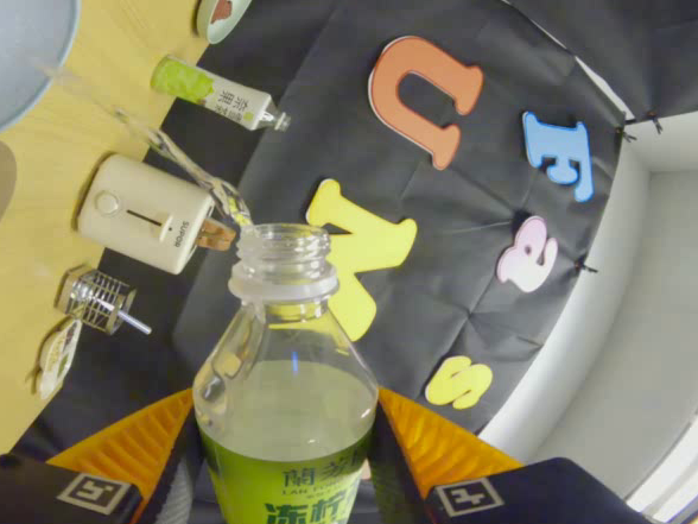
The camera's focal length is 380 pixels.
Which object, pixel [308, 117] or pixel [273, 301], has more distance to the camera? Answer: Pixel [308, 117] sits farther back.
Which object, pixel [177, 323] or pixel [602, 258], has more distance to the camera? Answer: Pixel [602, 258] sits farther back.
Which object, pixel [471, 378] or pixel [205, 264], has more distance to the camera? Answer: Pixel [471, 378] sits farther back.
Camera distance of pixel [357, 77]? Answer: The depth is 71.8 centimetres.
How distant is pixel [357, 77] from pixel [273, 301]? Answer: ~76.2 centimetres
